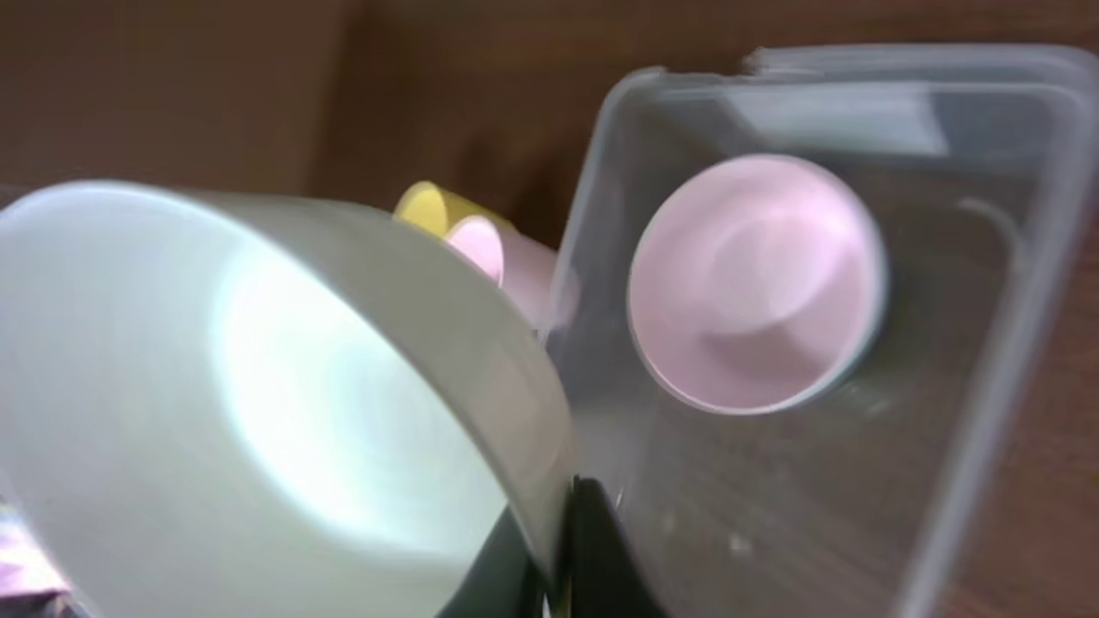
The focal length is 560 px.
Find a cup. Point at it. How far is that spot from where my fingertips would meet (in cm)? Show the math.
Where the fingertips would meet: pixel (543, 511), depth ~ 9.5 cm
Cup: pixel (758, 268), depth ~ 27.0 cm
Ahead = object depth - fingertip depth = 27.0 - 9.5 = 17.5 cm
Right of the fingertips ~ 10.4 cm
Down from the fingertips ~ -5.3 cm
Total distance = sqrt(ahead**2 + right**2 + down**2) = sqrt(17.5**2 + 10.4**2 + (-5.3)**2) = 21.0 cm
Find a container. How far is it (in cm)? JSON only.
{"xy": [795, 508], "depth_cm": 28.0}
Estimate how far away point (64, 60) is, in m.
0.686
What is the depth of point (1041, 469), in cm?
21.7
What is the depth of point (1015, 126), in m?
0.203
